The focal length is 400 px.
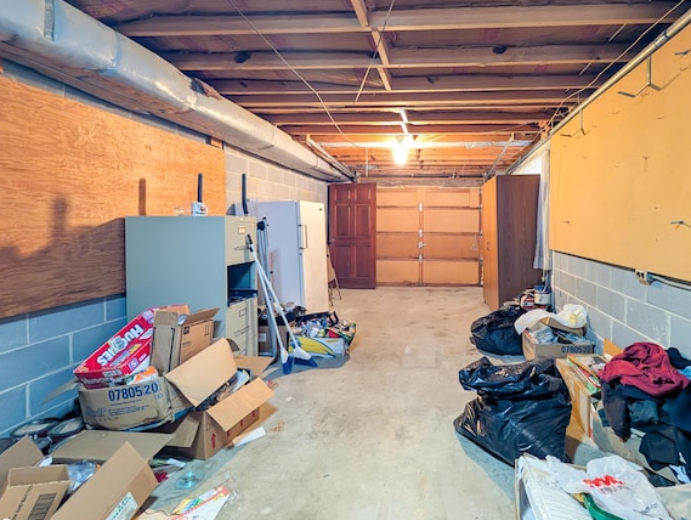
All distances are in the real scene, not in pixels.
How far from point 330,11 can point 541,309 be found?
3.14 m

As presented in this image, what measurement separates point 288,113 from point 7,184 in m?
2.65

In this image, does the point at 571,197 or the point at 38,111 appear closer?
the point at 38,111

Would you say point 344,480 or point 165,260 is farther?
point 165,260

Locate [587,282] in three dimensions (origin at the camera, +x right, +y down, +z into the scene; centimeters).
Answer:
(193, 18, 315)

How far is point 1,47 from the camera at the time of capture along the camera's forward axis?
6.08 ft

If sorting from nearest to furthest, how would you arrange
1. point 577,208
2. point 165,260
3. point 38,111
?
point 38,111 → point 165,260 → point 577,208

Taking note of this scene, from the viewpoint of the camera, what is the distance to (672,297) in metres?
1.98

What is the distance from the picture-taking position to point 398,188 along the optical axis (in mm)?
7971

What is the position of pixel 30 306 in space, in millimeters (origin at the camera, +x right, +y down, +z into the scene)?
(-1625, 242, 2111)

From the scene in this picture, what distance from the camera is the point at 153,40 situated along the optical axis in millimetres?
2566

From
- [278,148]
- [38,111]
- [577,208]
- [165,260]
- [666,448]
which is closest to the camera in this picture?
[666,448]

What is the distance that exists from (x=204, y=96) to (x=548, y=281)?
3.87m

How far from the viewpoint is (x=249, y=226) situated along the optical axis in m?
3.10

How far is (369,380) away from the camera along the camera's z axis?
3137 millimetres

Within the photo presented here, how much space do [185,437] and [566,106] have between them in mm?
3966

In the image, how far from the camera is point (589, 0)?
2.03 meters

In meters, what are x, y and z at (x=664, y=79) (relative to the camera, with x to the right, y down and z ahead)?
(1.62, -0.92, 1.99)

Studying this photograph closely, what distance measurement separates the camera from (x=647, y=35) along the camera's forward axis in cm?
239

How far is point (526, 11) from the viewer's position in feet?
6.79

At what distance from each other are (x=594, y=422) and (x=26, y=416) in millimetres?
2945

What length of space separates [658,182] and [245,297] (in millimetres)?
2762
